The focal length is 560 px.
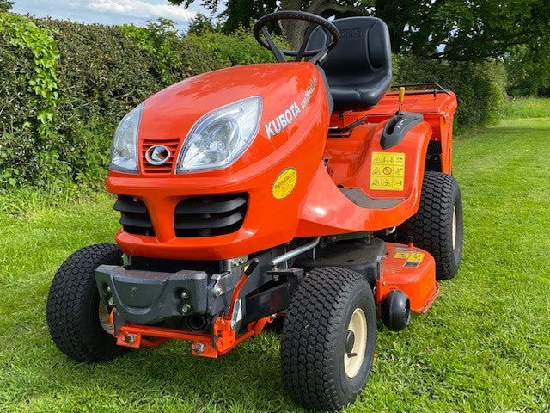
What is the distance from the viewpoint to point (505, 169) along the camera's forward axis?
824 centimetres

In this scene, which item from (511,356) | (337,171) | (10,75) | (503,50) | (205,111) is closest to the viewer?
(205,111)

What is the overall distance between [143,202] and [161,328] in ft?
1.68

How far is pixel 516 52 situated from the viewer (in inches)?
759

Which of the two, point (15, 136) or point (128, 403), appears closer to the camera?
point (128, 403)

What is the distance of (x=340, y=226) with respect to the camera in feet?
7.77

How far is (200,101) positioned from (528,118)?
26.5 metres

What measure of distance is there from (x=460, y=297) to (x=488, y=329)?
45cm

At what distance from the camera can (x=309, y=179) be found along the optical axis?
7.63 ft

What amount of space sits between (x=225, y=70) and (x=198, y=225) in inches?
36.5

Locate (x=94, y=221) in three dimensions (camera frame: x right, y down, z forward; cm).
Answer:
(-164, 14, 509)

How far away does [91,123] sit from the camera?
5.59 m

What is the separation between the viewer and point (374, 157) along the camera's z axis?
10.8 feet

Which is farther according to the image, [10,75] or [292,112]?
[10,75]

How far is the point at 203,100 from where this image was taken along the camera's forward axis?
2.17 meters

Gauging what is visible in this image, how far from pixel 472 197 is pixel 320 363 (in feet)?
15.2

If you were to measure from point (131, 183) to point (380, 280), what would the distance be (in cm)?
123

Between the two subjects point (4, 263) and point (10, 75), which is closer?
point (4, 263)

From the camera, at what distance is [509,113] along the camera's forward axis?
25906 millimetres

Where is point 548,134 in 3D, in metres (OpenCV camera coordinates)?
(7.35, -1.93, 15.06)

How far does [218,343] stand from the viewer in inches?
79.7

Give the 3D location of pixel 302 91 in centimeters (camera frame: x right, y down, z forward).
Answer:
(12, -48, 234)

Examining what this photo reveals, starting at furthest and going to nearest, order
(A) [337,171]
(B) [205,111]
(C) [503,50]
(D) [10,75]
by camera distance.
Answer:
(C) [503,50] → (D) [10,75] → (A) [337,171] → (B) [205,111]
